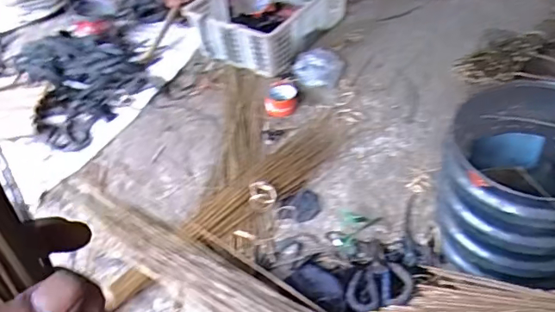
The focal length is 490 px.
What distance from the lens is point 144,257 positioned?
0.956 m

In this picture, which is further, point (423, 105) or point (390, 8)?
point (390, 8)

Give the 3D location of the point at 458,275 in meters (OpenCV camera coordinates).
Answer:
(0.302, 0.200, 0.816)

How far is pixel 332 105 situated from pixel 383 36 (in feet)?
1.139

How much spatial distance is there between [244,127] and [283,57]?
0.828ft

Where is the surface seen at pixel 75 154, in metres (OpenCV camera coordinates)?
(-0.520, -0.003, 1.255)

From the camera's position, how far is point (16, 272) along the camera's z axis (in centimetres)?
19.5

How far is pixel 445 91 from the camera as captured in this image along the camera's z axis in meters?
1.227

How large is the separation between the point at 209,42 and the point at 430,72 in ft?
2.066

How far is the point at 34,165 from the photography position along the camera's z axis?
1239 millimetres

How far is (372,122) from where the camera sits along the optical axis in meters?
1.203

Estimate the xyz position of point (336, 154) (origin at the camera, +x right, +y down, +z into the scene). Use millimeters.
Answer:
(138, -3, 1142)

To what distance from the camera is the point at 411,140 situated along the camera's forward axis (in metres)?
1.129

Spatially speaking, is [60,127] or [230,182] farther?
[60,127]

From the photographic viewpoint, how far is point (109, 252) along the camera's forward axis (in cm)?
101.6

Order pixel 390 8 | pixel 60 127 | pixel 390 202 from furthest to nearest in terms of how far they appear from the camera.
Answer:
1. pixel 390 8
2. pixel 60 127
3. pixel 390 202

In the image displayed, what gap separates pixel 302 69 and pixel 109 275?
72.8 centimetres

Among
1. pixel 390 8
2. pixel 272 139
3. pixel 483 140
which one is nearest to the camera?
pixel 483 140

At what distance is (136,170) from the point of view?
1.196 metres

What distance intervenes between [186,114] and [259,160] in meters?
0.300

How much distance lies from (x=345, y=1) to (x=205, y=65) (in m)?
0.485

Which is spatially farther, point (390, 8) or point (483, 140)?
point (390, 8)

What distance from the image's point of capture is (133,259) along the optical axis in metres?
0.951
